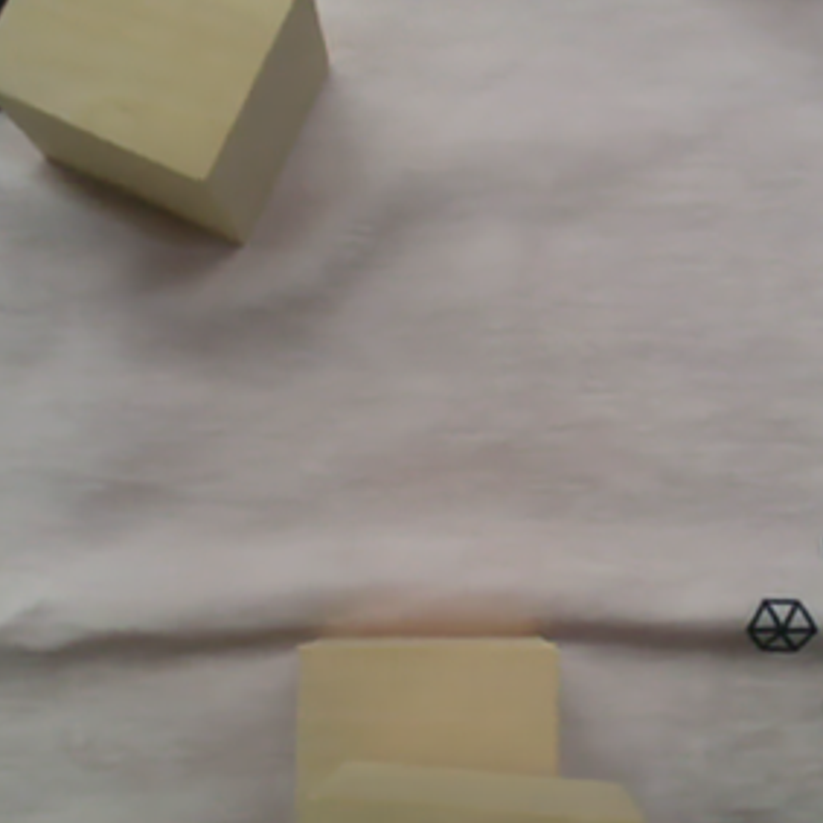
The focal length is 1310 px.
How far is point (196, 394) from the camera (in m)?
0.362
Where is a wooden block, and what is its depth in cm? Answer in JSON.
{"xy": [437, 705], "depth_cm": 30.1}
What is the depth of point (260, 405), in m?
0.362
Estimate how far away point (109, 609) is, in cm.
35.5
